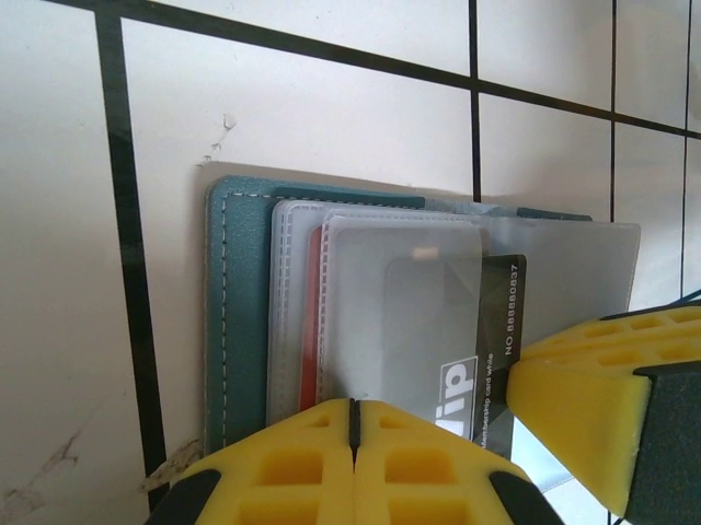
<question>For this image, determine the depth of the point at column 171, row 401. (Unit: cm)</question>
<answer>The depth is 8.2 centimetres.</answer>
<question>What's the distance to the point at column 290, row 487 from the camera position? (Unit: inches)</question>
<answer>Depth: 2.4 inches.</answer>
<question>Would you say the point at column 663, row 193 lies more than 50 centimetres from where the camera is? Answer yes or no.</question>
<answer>no</answer>
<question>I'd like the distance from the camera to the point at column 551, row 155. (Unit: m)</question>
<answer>Looks like 0.160 metres.</answer>
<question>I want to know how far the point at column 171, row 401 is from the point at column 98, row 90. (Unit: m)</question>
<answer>About 0.057 metres.</answer>
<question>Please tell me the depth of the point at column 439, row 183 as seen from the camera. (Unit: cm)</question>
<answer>It's about 12.4 centimetres away.</answer>
